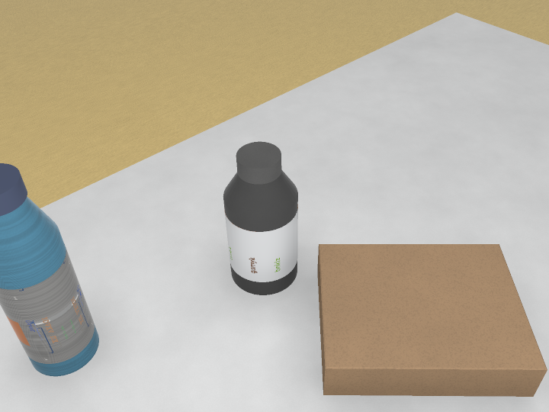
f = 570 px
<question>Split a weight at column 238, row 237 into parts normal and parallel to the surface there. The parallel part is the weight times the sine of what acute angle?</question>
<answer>roughly 90 deg</answer>
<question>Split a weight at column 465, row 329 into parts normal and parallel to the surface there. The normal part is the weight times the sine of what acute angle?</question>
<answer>roughly 90 deg</answer>
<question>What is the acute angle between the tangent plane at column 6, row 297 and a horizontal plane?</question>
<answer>roughly 90 deg</answer>
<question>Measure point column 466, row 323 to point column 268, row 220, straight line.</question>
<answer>roughly 5.7 inches</answer>
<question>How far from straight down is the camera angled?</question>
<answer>roughly 48 deg</answer>
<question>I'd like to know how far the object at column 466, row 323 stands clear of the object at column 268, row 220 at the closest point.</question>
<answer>roughly 0.6 inches</answer>
